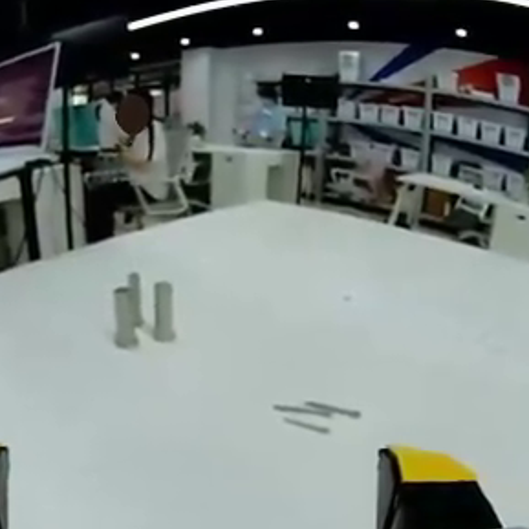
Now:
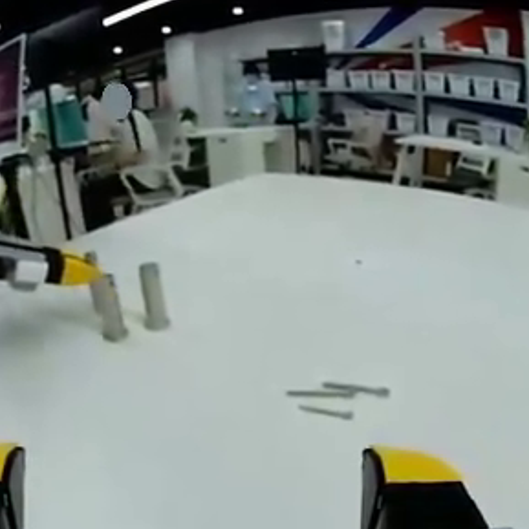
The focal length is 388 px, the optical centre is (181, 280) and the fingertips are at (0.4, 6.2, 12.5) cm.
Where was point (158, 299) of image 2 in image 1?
[167, 314]
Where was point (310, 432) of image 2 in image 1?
[292, 442]
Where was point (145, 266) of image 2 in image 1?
[160, 284]
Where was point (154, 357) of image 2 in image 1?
[159, 366]
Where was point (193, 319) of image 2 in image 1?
[197, 334]
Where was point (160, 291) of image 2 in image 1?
[170, 308]
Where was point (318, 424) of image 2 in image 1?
[299, 436]
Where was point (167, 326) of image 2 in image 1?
[173, 339]
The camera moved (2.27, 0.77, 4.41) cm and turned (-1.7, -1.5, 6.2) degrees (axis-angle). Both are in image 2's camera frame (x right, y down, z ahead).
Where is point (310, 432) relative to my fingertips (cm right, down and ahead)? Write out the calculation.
Same point in image 1: (292, 442)
Lens distortion: too large to triangulate
Estimated depth ≈ 23.5 cm
Right of the camera ≈ 8.6 cm
Down from the camera ≈ 10.2 cm
From the fingertips = (right, down, depth) − fingertips = (8.6, 10.2, 23.5) − (0.4, 6.2, 12.5) = (8.2, 4.0, 11.0) cm
Between the fingers? no
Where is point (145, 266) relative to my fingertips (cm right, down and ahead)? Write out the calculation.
Same point in image 1: (160, 284)
Lens distortion: small
Without the rotation = (160, 284) rotated by (1.7, 1.5, -6.2) degrees = (170, 274)
Shift in x = 170 − 145 = 25 px
Pixels from centre = 170 − 181 = -11 px
Depth = (focal length × move right − pixels from centre × move ahead) / shift = (388 × 2.27 − (-11) × 4.41) / 25 = (880.76 − (-48.51)) / 25 = 929.27 / 25 = 37.2 cm
Right of the camera = (x − centre x) × depth / focal length = (145 − 181) × 37.2 / 388 = -3.5 cm
Down from the camera = (y − centre y) × depth / focal length = (266 − 280) × 37.2 / 388 = -1.3 cm
From the fingertips = (right, down, depth) − fingertips = (-3.5, -1.3, 37.2) − (0.4, 6.2, 12.5) = (-3.9, -7.5, 24.7) cm
Between the fingers? no
